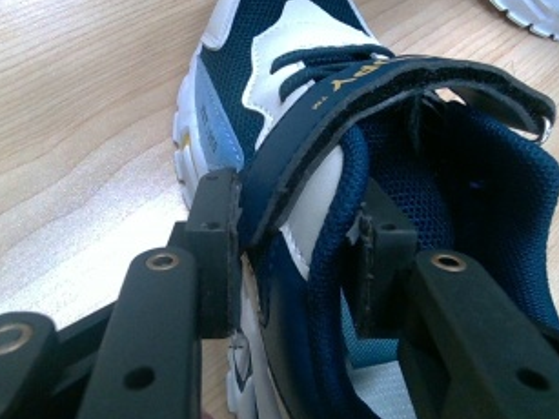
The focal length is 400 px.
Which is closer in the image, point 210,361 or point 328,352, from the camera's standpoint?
point 328,352

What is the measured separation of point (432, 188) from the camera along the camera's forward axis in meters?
0.121

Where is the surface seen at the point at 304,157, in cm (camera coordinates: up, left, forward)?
(1.0, -0.5, 8.0)

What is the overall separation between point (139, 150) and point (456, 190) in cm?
12.4

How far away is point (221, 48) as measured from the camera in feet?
0.466

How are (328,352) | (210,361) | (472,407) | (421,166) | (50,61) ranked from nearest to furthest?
1. (472,407)
2. (328,352)
3. (421,166)
4. (210,361)
5. (50,61)

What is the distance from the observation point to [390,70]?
79 millimetres

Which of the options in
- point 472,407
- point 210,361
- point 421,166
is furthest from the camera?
point 210,361

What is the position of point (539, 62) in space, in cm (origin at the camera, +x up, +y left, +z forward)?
(9.2, -16.3, 25.5)

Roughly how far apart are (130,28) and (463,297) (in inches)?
7.39

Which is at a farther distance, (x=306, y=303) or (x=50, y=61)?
(x=50, y=61)

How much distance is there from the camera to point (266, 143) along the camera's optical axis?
9.2 cm

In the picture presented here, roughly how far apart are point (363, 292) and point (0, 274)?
5.14 inches

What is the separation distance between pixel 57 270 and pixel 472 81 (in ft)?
0.479

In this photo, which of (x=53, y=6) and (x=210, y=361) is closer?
(x=210, y=361)

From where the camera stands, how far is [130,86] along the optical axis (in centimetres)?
17.6

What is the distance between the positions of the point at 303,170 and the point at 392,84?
0.024m

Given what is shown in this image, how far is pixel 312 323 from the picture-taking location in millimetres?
78

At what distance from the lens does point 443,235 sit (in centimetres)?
10.7

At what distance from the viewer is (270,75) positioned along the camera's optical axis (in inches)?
5.15

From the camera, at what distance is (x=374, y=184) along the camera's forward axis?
0.305 feet

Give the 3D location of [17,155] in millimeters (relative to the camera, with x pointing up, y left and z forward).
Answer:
(22, 105, 152)

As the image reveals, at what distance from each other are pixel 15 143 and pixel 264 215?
129mm
